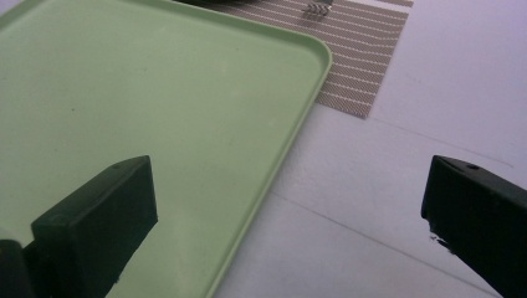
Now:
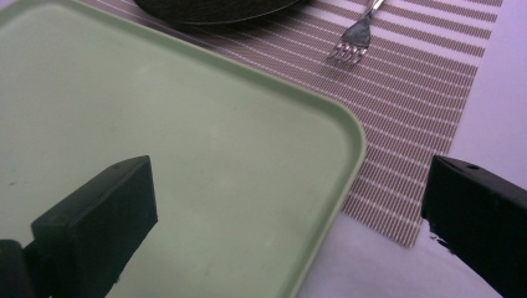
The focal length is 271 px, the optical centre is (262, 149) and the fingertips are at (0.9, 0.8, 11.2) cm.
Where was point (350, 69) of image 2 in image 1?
[319, 20]
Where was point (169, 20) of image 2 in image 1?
out of view
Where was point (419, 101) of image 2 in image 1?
[369, 36]
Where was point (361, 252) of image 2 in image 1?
[333, 123]
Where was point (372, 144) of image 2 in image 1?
[337, 63]
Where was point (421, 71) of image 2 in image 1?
[370, 18]
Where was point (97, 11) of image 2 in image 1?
out of view
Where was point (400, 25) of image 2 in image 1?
out of view
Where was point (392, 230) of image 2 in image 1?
[353, 109]
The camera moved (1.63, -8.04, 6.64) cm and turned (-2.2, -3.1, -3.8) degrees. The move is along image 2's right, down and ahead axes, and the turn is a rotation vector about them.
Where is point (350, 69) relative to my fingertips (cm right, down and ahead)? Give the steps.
Same point in image 1: (319, 20)
Lens distortion: small
Without the rotation = (319, 20) rotated by (2.2, 3.1, 3.8) degrees = (345, 10)
Parallax in y = 10 - 69 = -59 px
Pixels from centre = 10 - 149 = -139 px
Depth = (focal length × move down - pixels from centre × move ahead) / parallax = (271 × (-8.04) - (-139) × 6.64) / (-59) = (-2178.84 - (-922.96)) / (-59) = -1255.88 / (-59) = 21.3 cm
Right of the camera = (x - centre x) × depth / focal length = (350 - 262) × 21.3 / 271 = 6.9 cm
Down from the camera = (y - centre y) × depth / focal length = (69 - 149) × 21.3 / 271 = -6.3 cm
Offset = (right, down, depth) - fingertips = (6.9, -6.3, 21.3) - (0.9, 0.8, 11.2) = (6.0, -7.1, 10.1) cm
Between the fingers? no
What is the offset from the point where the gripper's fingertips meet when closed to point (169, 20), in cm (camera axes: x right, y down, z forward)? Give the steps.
Same point in image 1: out of view, so can't triangulate
Estimated depth ≈ 22.6 cm
Right of the camera = (x - centre x) × depth / focal length = (169 - 262) × 22.6 / 271 = -7.8 cm
Down from the camera = (y - centre y) × depth / focal length = (20 - 149) × 22.6 / 271 = -10.8 cm
Offset = (right, down, depth) - fingertips = (-7.8, -10.8, 22.6) - (0.9, 0.8, 11.2) = (-8.7, -11.6, 11.4) cm
Between the fingers? no
